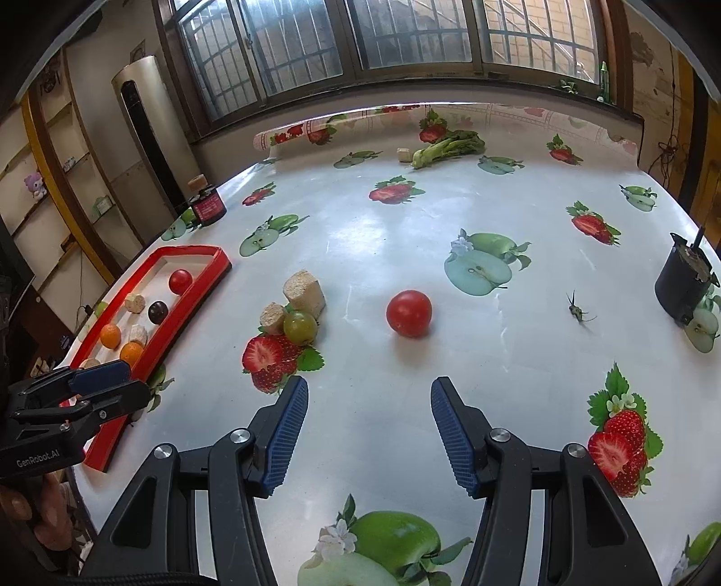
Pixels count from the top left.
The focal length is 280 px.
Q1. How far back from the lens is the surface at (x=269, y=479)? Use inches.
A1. 2.6 in

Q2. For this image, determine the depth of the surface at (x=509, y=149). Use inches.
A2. 15.8 in

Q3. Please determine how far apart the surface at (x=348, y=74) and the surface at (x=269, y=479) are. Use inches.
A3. 63.3 in

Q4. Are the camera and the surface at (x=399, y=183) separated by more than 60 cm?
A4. no

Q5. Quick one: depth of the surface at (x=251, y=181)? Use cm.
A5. 53.3 cm

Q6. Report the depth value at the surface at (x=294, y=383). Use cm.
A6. 10.7 cm

